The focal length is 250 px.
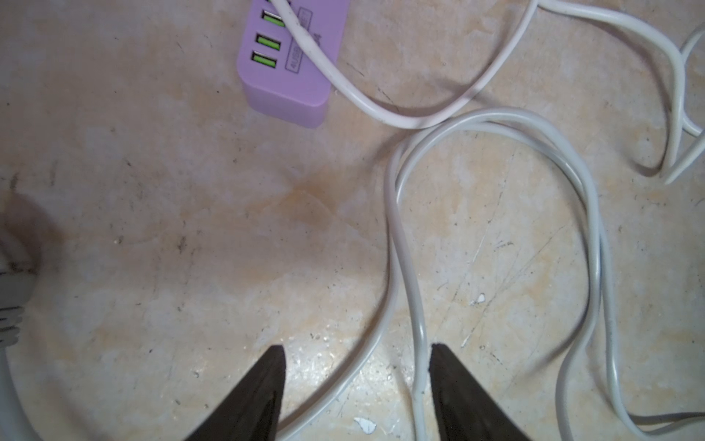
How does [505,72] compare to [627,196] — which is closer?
[505,72]

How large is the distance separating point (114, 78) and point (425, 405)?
10.98 inches

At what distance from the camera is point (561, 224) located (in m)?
0.212

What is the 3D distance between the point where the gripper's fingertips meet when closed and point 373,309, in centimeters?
7.9

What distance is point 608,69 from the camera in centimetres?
22.7

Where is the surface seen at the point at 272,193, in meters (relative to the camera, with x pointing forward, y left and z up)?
(0.159, 0.054, 0.015)

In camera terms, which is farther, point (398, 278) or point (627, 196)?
point (627, 196)

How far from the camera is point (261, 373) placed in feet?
0.255

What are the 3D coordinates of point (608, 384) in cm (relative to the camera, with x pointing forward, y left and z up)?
(22.1, -22.7, -14.0)

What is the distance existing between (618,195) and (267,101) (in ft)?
1.008

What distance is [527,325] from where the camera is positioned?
202mm

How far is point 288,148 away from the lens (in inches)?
6.35

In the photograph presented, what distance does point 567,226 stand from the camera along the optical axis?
0.700 ft

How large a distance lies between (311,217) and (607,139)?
27.5 centimetres

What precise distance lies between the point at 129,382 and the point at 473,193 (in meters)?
0.249

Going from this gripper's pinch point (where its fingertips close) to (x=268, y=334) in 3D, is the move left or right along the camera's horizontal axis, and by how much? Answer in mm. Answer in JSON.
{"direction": "left", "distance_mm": 56}

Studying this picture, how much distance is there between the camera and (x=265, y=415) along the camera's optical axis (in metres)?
0.081

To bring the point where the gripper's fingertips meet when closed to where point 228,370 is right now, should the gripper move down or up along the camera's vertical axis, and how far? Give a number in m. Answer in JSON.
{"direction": "down", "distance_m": 0.037}

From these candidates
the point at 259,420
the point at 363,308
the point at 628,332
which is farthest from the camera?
the point at 628,332

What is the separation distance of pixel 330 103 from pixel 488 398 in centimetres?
16.5

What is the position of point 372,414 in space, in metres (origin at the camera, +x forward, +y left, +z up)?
(0.171, -0.011, -0.128)

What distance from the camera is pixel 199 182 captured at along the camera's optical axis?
149 millimetres

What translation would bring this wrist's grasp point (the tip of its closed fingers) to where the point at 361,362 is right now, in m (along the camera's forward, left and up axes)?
(0.074, -0.003, -0.042)

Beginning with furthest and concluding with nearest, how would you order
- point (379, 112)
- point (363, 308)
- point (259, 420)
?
point (363, 308) > point (379, 112) > point (259, 420)

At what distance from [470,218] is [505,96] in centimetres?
9.9

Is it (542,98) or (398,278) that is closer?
(398,278)

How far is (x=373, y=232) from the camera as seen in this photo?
0.174m
